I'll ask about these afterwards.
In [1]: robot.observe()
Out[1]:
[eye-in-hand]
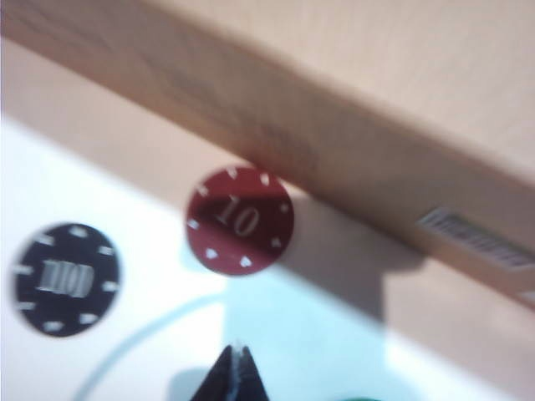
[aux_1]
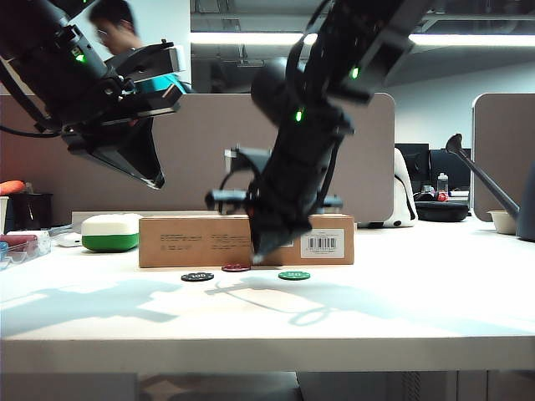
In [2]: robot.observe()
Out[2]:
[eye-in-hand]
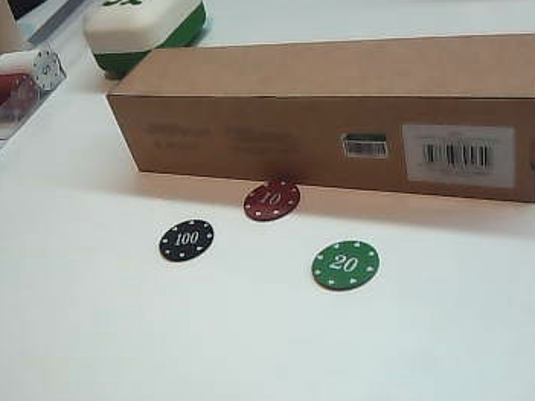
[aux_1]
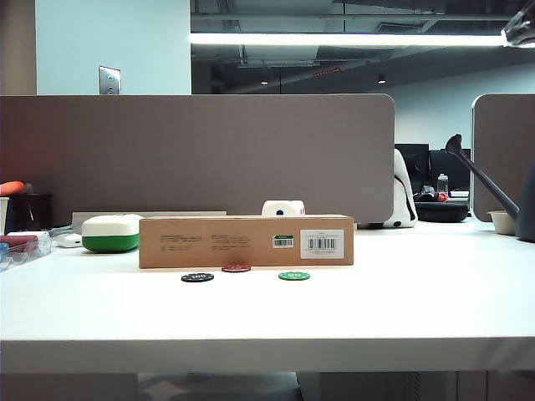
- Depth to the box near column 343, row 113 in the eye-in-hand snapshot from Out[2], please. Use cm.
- ~40.9 cm
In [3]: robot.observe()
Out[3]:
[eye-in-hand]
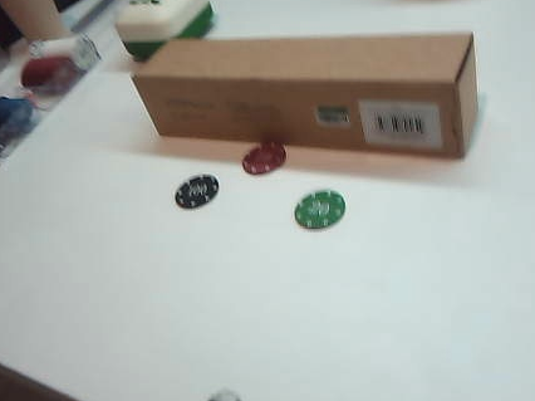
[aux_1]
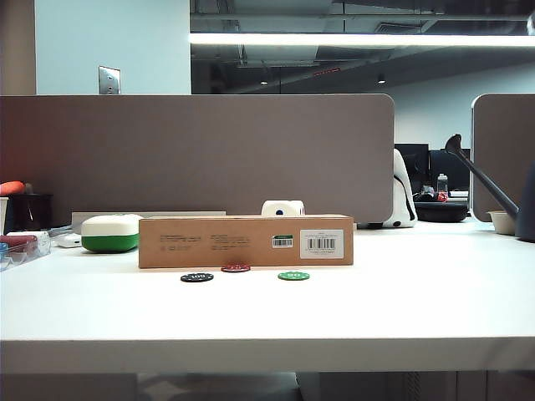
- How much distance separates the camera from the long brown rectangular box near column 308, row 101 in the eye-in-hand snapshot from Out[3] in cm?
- ~44.9 cm
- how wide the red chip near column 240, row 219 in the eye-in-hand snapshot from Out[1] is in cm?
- ~3.8 cm
